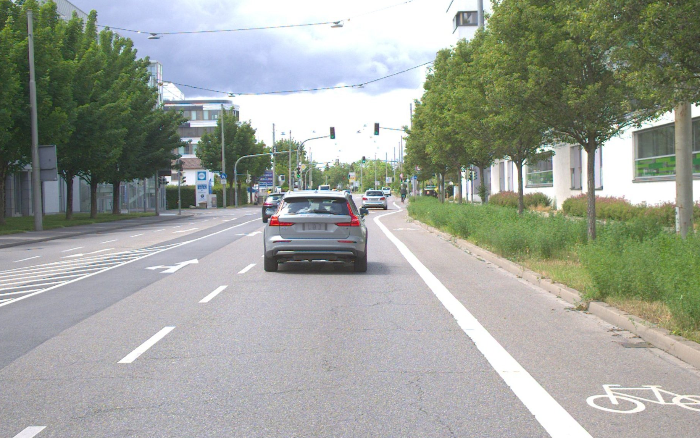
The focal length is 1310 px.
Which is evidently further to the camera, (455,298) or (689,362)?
(455,298)

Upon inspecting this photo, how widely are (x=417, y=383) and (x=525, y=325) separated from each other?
4.42m

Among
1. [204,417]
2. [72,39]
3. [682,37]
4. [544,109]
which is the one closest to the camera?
[204,417]

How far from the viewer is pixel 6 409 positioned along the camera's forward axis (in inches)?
350

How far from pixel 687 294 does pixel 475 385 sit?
3.53 metres

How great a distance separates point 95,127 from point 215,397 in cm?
6009

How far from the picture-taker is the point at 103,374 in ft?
34.5

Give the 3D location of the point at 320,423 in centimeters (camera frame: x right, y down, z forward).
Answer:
(-19, 130, 836)

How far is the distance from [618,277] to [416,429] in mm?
8322

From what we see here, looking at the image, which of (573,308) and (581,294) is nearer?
(573,308)

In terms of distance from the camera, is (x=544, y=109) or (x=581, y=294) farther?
(x=544, y=109)

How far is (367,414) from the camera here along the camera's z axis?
28.3 feet

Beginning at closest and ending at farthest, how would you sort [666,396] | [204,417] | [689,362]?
[204,417] < [666,396] < [689,362]

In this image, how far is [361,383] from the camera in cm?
1017

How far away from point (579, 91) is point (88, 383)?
54.6 ft

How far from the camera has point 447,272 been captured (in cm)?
2293

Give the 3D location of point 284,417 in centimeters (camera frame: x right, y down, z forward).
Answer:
(-42, 129, 851)

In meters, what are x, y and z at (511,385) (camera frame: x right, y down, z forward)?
(1.24, 1.27, 10.02)

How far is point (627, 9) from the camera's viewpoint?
15345mm

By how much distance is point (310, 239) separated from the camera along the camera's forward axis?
22209 millimetres

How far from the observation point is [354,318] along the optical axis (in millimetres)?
15020

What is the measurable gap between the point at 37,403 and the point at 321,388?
6.80 feet

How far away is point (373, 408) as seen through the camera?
8.98 m
